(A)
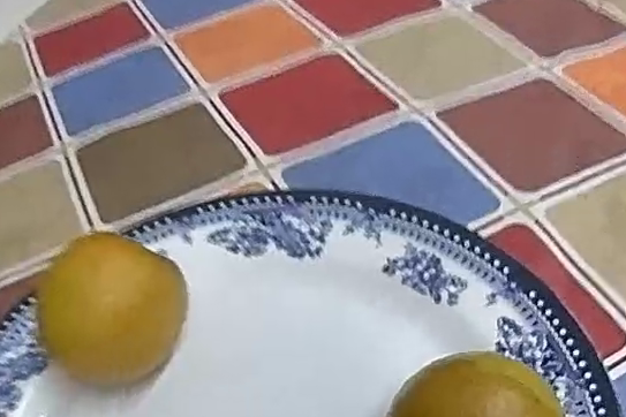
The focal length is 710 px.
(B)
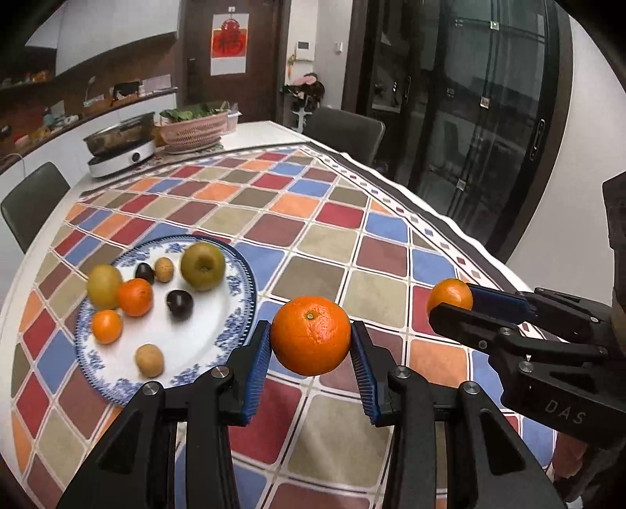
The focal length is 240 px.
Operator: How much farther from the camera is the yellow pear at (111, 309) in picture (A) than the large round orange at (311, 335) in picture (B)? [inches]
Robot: 4 inches
